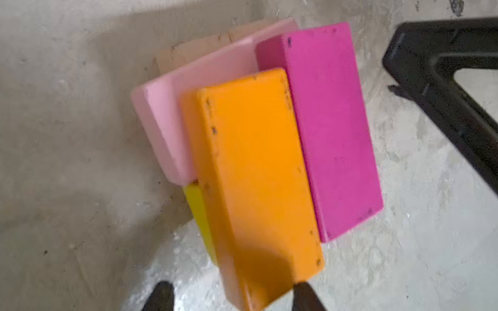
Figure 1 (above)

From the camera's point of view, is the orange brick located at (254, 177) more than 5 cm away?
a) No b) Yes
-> b
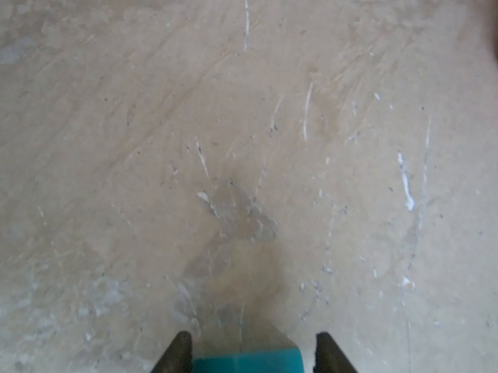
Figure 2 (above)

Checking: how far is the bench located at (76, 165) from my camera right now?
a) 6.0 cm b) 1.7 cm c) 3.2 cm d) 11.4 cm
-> d
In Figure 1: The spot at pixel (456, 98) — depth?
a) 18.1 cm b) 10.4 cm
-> b
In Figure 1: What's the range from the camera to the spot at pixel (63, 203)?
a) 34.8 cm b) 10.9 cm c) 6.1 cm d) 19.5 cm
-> b
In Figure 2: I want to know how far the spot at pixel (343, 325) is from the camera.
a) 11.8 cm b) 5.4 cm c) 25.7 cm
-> a
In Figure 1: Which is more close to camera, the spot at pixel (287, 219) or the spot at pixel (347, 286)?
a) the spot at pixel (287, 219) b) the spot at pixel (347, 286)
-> a
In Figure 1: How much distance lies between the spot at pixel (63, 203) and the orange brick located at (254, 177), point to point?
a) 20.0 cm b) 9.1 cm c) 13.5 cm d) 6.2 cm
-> d
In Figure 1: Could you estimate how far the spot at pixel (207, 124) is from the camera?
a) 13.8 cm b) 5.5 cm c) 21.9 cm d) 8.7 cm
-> d
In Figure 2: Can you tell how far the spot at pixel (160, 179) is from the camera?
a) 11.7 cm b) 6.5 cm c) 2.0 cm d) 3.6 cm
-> a
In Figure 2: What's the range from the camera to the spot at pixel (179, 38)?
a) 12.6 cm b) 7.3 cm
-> a
